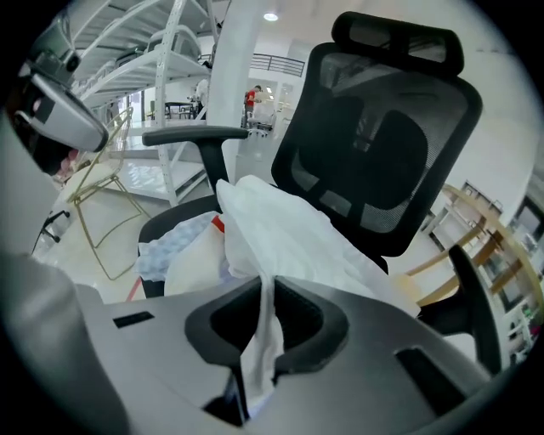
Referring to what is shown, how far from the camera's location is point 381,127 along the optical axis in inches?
8.00

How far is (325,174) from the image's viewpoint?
0.33m

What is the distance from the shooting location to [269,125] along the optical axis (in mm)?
3088

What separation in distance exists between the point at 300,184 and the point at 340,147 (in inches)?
6.10

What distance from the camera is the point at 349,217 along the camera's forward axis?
0.31 metres

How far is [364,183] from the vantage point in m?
0.27

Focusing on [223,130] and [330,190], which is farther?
[330,190]

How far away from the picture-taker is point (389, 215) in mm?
241

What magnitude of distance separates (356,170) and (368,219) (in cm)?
12.6

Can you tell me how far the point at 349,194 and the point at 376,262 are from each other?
18.6 cm

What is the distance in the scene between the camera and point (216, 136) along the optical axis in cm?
24.4

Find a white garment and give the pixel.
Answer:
[262, 340]

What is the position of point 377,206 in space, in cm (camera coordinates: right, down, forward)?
(24.6, -2.2, 25.6)

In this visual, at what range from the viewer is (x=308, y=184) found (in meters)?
0.37

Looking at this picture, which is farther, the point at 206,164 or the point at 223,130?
the point at 206,164

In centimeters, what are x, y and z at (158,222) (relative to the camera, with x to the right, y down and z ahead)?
(-23.6, 1.4, 21.0)

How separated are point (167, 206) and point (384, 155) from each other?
1.25 meters

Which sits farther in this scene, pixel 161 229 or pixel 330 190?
pixel 330 190
